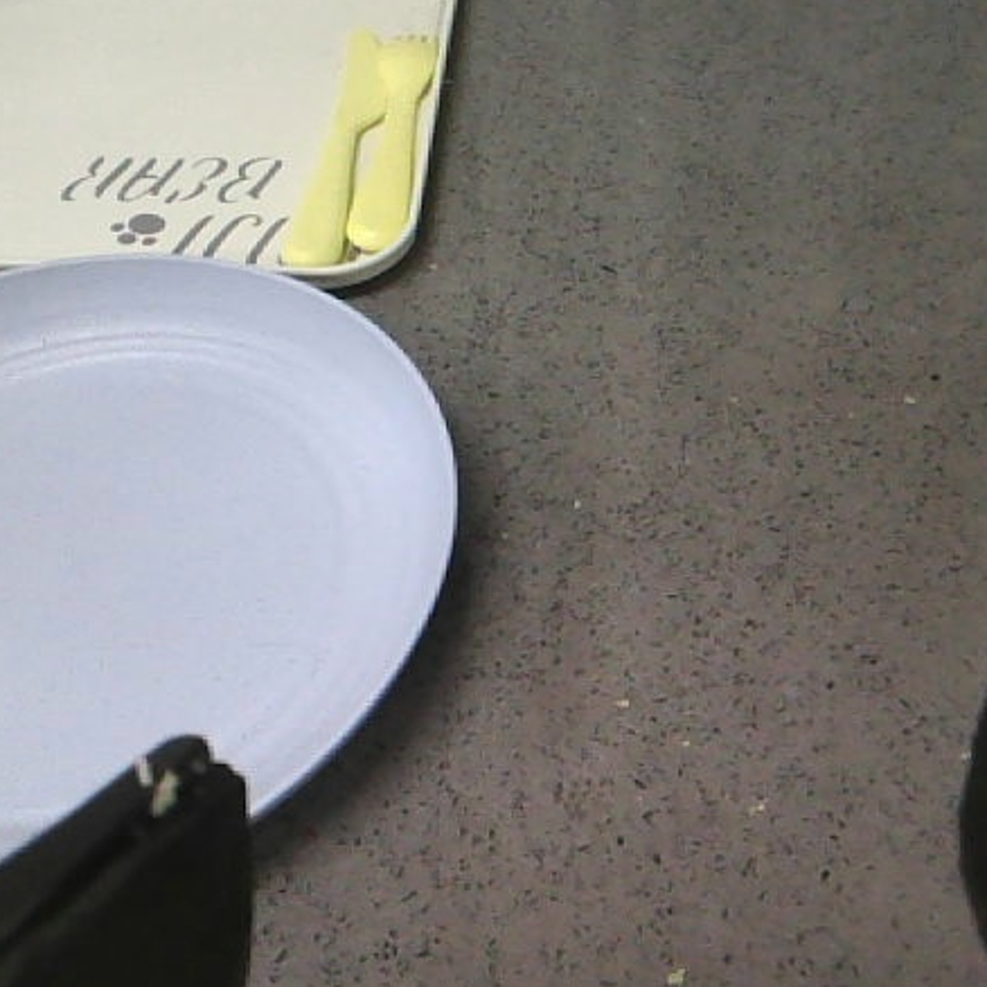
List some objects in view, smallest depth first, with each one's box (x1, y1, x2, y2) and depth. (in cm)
yellow plastic fork: [282, 32, 388, 266], 41.9 cm
yellow plastic fork: [347, 36, 437, 252], 42.6 cm

